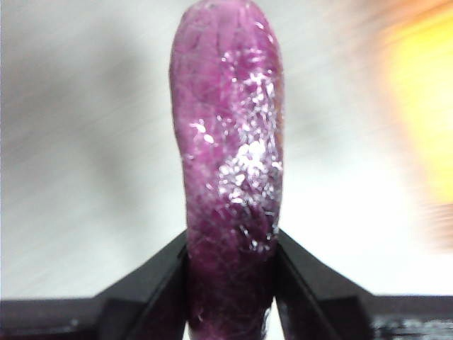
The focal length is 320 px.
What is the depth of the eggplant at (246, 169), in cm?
9.1
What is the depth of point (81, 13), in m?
0.27
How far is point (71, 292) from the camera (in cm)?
23.7
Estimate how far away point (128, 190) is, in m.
0.26
